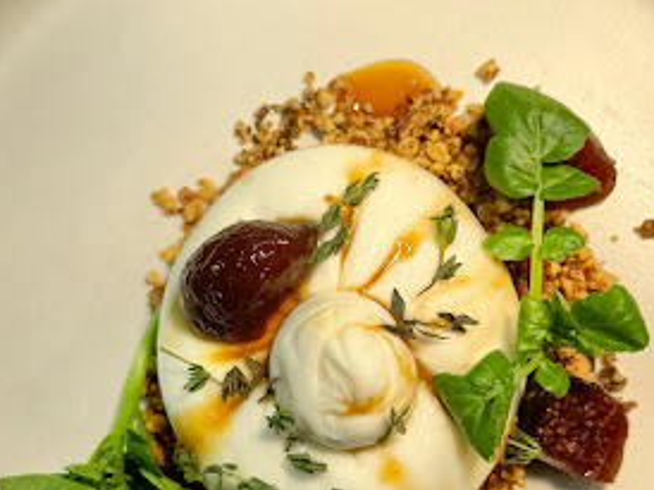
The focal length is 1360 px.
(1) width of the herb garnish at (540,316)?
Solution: Around 5.4 centimetres, I'd say.
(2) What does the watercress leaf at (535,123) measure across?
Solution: Maybe 2.4 centimetres.
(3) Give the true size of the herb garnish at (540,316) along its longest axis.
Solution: 8.1 centimetres end to end.
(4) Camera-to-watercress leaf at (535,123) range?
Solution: The camera is 31.4 centimetres from the watercress leaf at (535,123).
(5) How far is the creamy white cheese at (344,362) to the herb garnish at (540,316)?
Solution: 5.1 centimetres or so.
